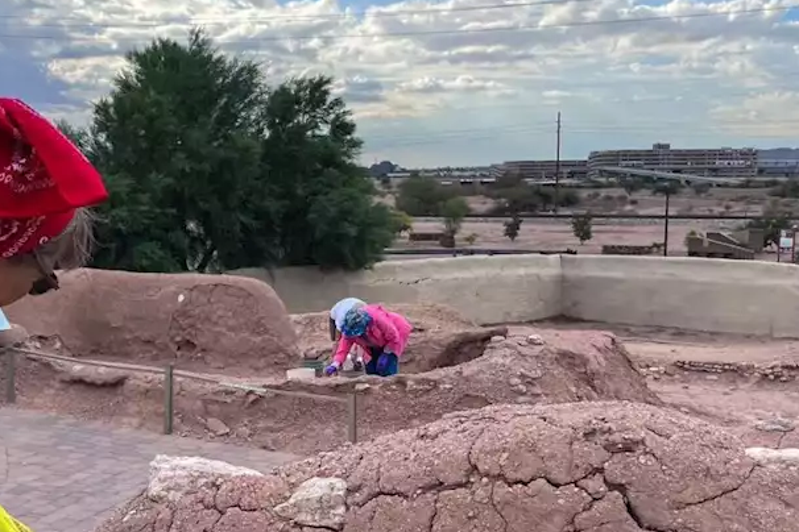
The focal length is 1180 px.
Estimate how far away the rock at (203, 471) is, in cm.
383.4
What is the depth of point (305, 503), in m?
3.441
